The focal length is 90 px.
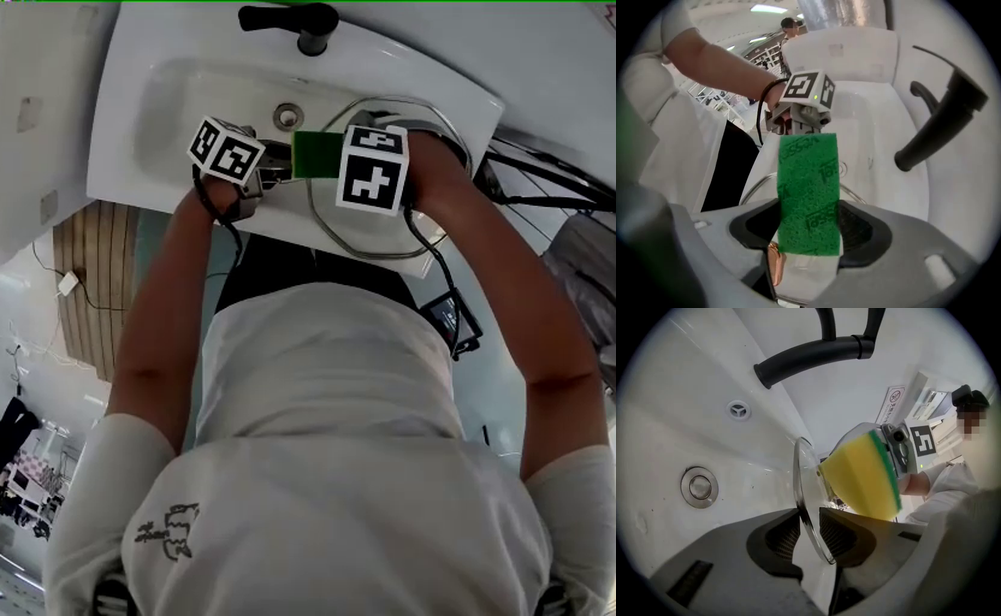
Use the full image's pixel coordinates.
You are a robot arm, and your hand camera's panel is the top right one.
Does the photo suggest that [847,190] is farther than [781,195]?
Yes

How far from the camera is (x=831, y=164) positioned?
0.338ft

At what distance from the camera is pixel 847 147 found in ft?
0.990

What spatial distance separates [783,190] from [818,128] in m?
0.134

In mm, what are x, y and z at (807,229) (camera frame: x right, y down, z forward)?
(-2, 94, 94)

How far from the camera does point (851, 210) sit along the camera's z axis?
0.074 meters

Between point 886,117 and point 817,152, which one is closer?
point 817,152

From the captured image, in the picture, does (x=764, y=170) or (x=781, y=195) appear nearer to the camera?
(x=781, y=195)

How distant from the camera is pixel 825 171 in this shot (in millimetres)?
103

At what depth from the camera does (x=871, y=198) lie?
0.478ft

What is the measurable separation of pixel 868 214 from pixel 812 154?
0.082 metres

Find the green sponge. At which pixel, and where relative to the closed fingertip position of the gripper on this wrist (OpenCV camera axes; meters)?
(809, 191), offset (0.007, -0.009, -0.006)

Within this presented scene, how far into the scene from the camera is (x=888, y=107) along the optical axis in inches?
8.16

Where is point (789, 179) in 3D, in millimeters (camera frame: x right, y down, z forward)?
(-24, 31, 105)

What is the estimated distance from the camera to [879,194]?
0.133m

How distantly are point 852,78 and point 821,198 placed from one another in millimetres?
495

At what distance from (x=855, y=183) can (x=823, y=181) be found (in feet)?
0.668

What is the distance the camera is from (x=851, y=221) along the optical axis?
0.070 m
